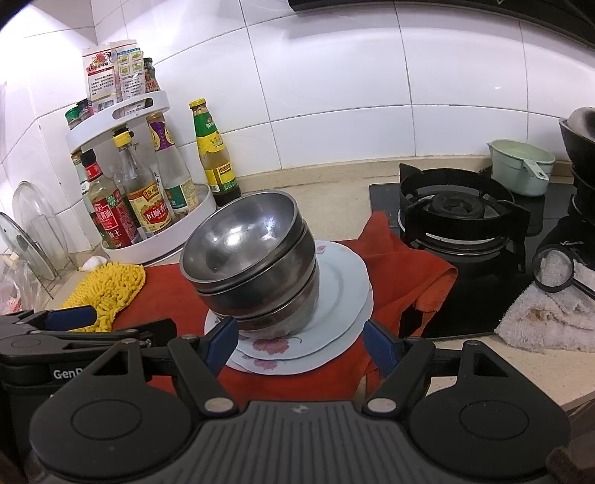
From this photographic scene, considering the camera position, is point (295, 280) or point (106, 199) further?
point (106, 199)

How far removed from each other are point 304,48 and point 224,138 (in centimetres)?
28.6

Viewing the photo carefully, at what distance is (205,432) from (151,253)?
1.665 feet

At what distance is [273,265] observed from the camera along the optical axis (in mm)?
203

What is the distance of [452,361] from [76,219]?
0.733 meters

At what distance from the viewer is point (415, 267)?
0.294m

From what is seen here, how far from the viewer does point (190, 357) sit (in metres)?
0.078

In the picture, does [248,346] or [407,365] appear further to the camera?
[248,346]

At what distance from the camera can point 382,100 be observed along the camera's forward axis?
19.96 inches

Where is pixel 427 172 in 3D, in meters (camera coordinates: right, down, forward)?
(0.231, -0.157, 0.445)

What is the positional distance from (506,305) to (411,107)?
18.04 inches

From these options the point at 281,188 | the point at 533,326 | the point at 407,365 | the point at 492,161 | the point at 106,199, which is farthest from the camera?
the point at 281,188

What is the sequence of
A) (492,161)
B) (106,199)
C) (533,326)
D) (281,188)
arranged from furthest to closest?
(281,188), (492,161), (106,199), (533,326)

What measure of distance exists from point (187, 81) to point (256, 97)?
184 millimetres

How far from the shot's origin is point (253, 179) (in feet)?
2.156

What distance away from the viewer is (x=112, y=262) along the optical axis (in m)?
0.492

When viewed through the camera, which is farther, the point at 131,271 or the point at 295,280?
the point at 131,271

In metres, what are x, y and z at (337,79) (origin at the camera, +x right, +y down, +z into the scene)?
(0.080, -0.381, 0.494)

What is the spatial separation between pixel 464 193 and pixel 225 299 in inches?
16.68

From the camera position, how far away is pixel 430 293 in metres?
0.273

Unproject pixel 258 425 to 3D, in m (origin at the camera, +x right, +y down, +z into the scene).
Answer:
(-0.009, 0.035, 0.050)

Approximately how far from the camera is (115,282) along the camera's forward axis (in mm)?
437

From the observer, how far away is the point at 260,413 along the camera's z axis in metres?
0.054
